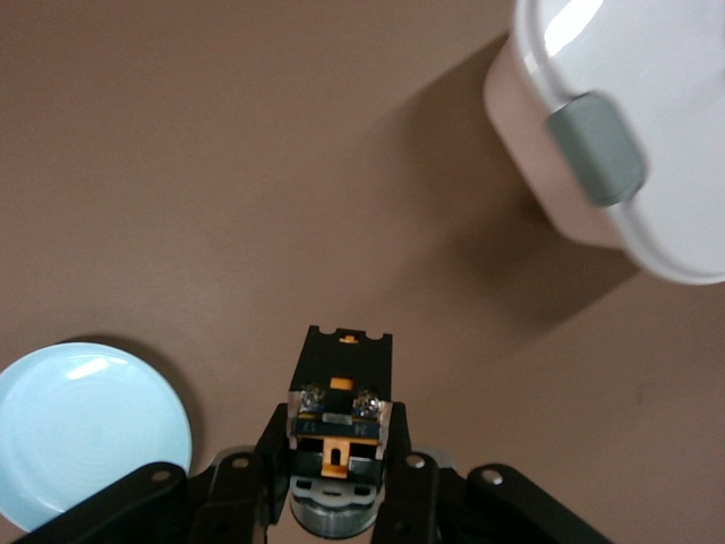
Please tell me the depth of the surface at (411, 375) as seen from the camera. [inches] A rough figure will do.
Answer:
16 in.
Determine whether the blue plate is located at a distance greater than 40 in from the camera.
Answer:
No.
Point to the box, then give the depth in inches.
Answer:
(633, 124), 10 in
